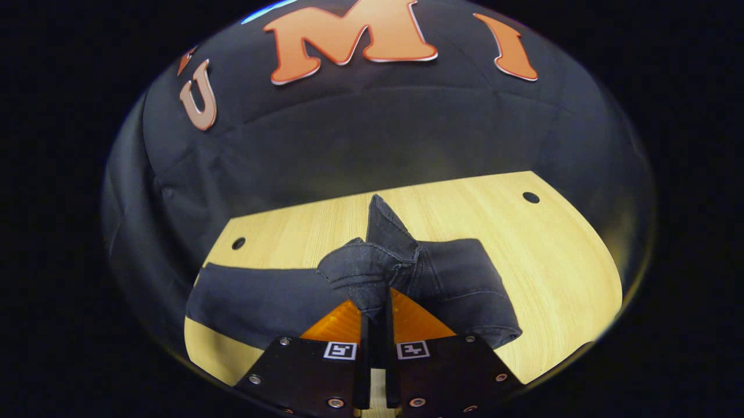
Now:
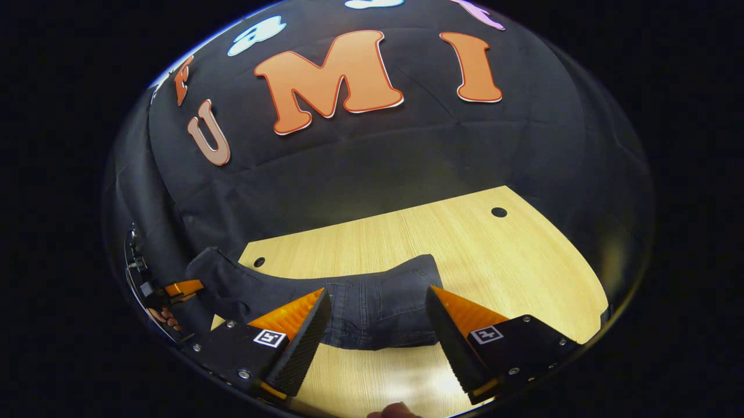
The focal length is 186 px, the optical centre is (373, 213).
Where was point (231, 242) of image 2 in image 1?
[211, 220]
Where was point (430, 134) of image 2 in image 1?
[462, 97]
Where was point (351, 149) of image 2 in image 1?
[367, 102]
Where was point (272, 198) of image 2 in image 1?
[259, 165]
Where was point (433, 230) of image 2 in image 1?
[461, 210]
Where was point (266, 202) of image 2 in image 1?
[252, 169]
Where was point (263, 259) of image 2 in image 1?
[243, 239]
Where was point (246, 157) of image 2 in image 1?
[233, 114]
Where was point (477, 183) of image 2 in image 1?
[504, 162]
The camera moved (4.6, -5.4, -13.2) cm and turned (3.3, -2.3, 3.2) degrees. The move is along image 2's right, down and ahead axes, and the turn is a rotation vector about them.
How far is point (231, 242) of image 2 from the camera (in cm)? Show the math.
Same point in image 1: (211, 220)
Lens distortion: too large to triangulate
Depth by eye ~ 73.1 cm
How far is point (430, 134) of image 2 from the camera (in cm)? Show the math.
Same point in image 1: (462, 97)
Lens distortion: too large to triangulate
Depth by eye ~ 46.5 cm
